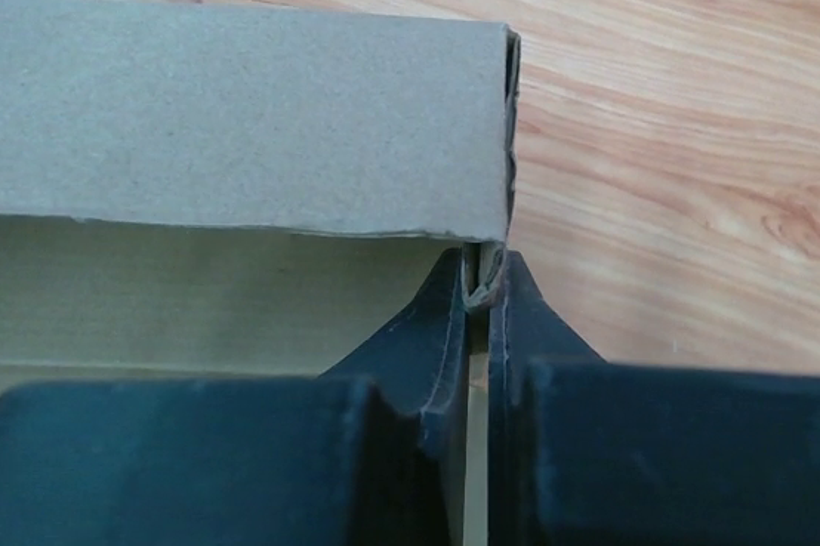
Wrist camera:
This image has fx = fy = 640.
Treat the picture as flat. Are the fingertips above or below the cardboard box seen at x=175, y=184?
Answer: In the picture, the fingertips are below the cardboard box seen at x=175, y=184.
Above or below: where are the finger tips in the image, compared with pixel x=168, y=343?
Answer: The finger tips appear above pixel x=168, y=343 in the image.
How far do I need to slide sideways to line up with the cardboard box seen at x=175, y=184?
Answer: Estimate: 4.1 centimetres to the left.
